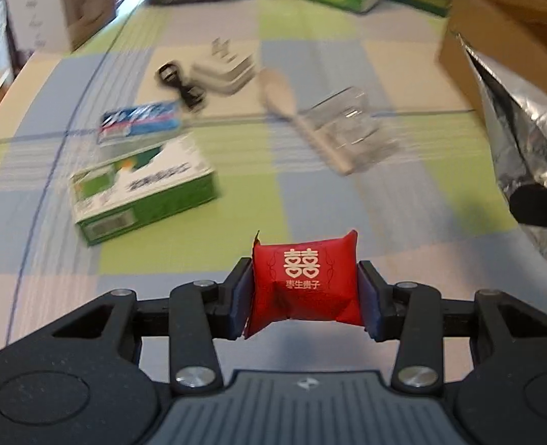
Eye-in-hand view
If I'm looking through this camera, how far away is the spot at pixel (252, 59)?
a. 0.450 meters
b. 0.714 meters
a. 0.450 meters
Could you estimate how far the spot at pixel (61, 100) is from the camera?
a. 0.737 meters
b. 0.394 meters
b. 0.394 meters
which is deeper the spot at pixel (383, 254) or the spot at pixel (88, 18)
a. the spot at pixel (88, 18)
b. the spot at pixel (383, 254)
a. the spot at pixel (88, 18)
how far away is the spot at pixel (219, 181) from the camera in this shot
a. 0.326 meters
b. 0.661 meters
a. 0.326 meters
